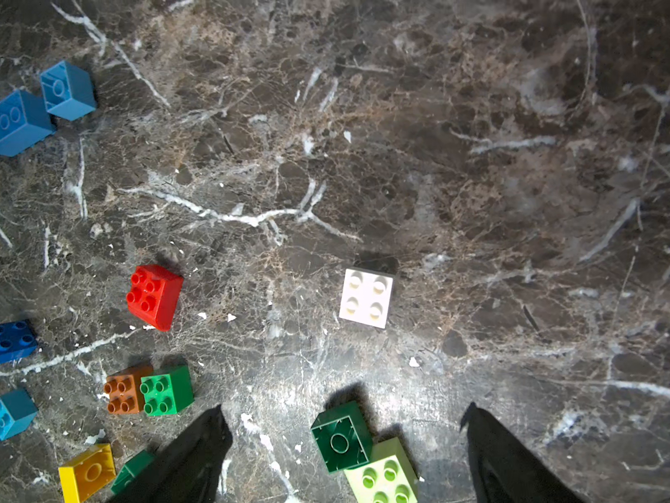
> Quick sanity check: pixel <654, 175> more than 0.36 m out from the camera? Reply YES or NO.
NO
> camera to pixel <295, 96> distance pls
~0.216 m
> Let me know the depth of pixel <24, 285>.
~0.308 m
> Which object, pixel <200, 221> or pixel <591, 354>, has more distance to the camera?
Pixel <200, 221>
